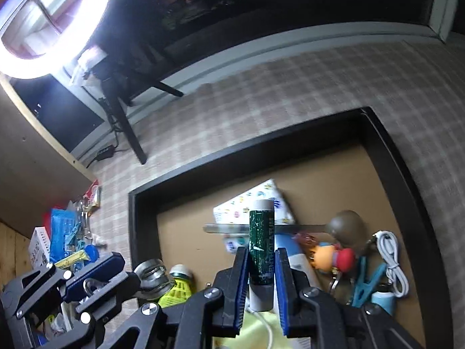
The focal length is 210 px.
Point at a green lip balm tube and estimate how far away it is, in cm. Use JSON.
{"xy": [261, 212], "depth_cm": 12.0}
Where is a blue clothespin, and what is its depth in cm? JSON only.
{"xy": [363, 289], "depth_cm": 18.0}
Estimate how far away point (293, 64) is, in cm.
30.8
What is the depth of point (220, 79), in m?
0.337
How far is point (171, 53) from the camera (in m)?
0.288
